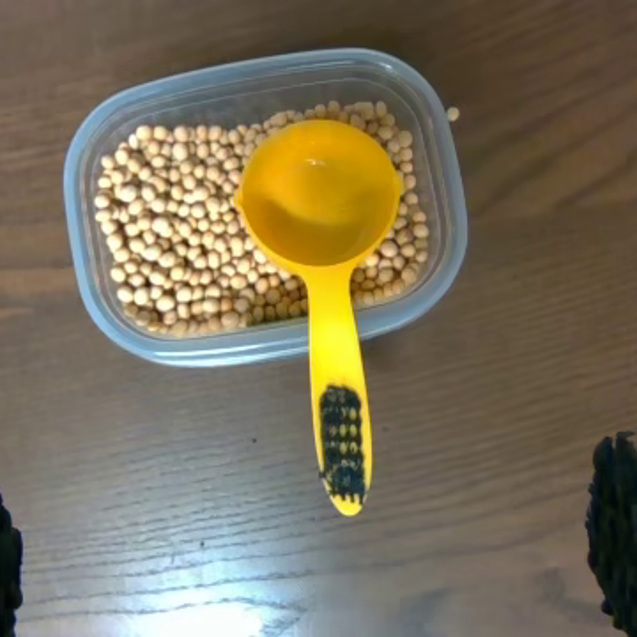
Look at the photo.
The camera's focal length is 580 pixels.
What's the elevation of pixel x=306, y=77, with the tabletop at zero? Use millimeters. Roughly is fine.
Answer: 66 mm
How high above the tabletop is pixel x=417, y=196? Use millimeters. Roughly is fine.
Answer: 57 mm
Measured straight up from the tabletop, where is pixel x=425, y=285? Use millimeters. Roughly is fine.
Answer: 71 mm
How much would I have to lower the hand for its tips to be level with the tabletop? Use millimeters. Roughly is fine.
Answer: 209 mm
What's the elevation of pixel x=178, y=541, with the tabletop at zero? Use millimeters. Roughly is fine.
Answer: 0 mm
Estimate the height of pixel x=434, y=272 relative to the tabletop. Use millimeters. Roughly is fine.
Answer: 71 mm
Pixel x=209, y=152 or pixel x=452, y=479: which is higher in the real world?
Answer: Pixel x=209, y=152
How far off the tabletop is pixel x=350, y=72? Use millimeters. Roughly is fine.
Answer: 67 mm
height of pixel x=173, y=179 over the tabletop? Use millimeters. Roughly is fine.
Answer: 52 mm
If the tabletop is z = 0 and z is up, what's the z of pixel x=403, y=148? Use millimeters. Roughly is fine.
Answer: 57 mm
